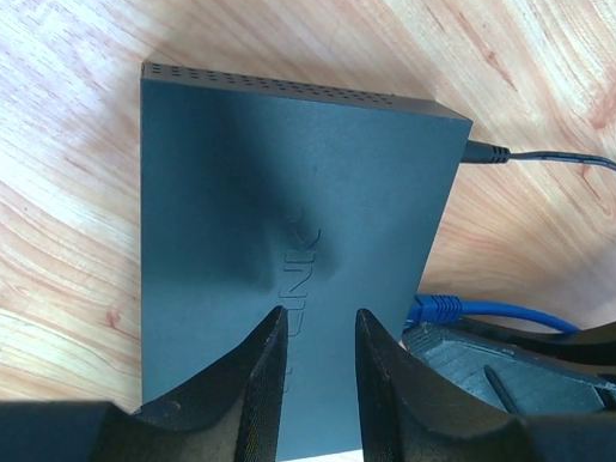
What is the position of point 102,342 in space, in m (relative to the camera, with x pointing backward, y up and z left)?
(-0.180, -0.043, 0.079)

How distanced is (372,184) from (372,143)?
14 mm

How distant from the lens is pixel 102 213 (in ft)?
0.512

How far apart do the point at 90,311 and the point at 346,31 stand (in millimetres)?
132

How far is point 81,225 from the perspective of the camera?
0.156 meters

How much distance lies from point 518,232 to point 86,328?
187mm

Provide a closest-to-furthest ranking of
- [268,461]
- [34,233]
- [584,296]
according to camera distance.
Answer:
1. [268,461]
2. [34,233]
3. [584,296]

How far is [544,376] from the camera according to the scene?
7.07 inches

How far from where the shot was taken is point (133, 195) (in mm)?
156

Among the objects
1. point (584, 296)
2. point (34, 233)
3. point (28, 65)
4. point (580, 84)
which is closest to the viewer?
point (28, 65)

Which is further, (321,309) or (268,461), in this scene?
(321,309)

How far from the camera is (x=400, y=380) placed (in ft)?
0.287

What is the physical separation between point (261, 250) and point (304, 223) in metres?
0.016

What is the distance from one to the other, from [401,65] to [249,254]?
8.1 centimetres

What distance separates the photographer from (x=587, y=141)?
19.6 centimetres

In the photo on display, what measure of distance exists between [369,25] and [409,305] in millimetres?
100

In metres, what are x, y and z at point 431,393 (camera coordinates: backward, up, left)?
(-0.081, -0.029, -0.022)

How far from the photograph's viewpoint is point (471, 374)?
186 mm

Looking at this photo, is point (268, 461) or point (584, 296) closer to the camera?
point (268, 461)

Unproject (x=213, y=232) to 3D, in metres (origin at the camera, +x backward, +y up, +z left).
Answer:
(-0.140, -0.001, 0.028)

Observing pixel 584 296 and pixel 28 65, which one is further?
pixel 584 296

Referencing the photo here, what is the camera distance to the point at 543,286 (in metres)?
0.234

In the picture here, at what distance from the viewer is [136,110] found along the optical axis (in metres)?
0.144
